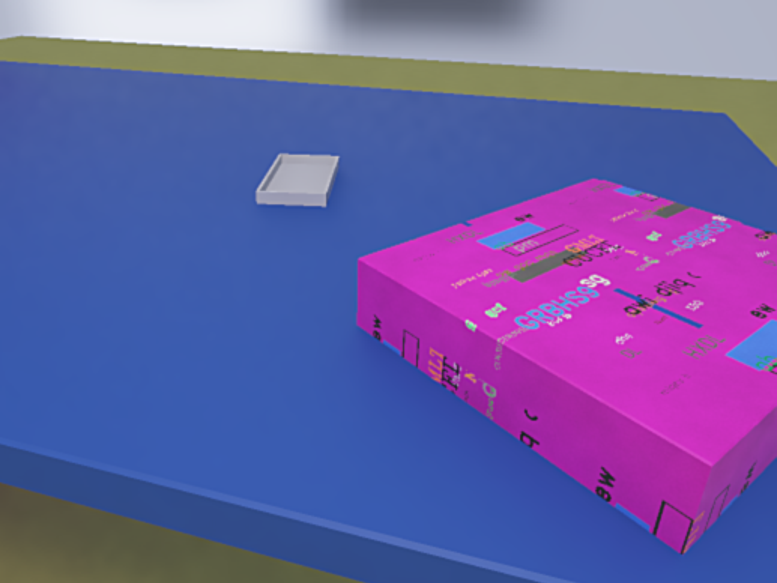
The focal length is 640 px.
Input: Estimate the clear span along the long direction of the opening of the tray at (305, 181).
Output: 103 mm
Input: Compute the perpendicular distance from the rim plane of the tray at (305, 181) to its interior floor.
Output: 9 mm
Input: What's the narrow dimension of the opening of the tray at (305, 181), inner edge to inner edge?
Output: 56 mm
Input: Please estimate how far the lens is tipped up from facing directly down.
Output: 60 deg
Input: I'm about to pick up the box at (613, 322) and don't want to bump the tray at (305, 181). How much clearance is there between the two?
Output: 167 mm
